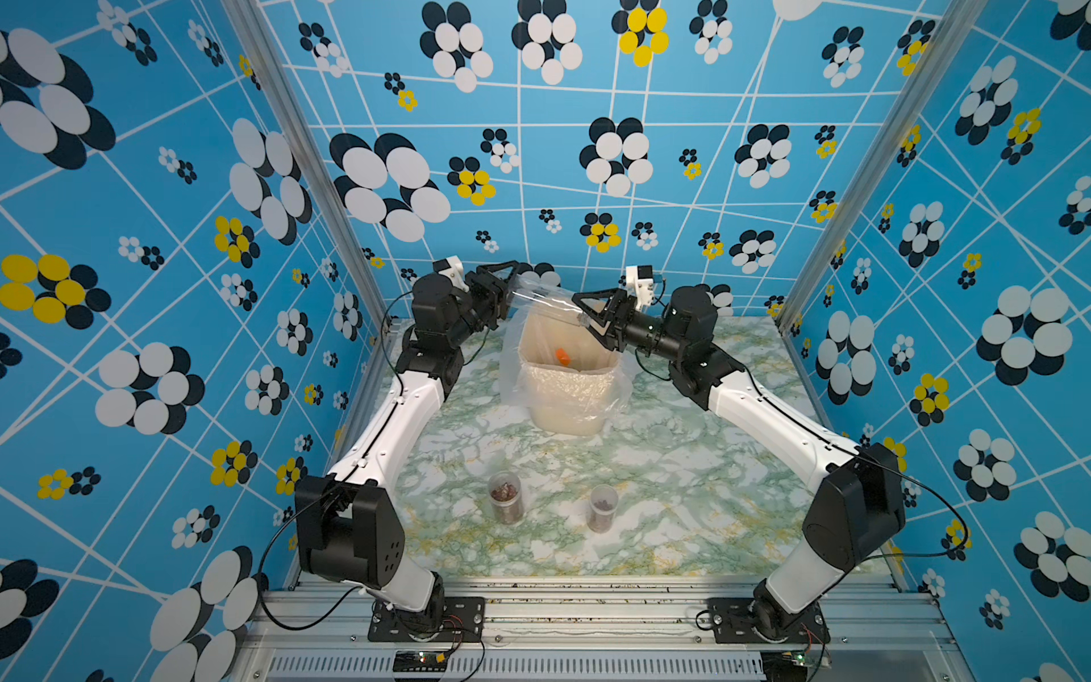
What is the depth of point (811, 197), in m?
0.970
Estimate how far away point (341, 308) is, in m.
1.056
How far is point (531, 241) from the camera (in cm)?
107.0
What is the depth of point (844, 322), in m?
1.013
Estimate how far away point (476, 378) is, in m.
1.102
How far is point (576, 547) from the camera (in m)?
0.840
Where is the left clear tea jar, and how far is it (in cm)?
(505, 486), 84.3 cm
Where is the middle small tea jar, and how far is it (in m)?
(603, 508), 0.770 m
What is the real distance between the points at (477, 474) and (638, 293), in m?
0.542
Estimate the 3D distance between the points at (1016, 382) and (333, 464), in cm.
130.7
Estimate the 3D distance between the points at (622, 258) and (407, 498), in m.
0.783
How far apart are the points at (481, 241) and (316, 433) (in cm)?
59.8
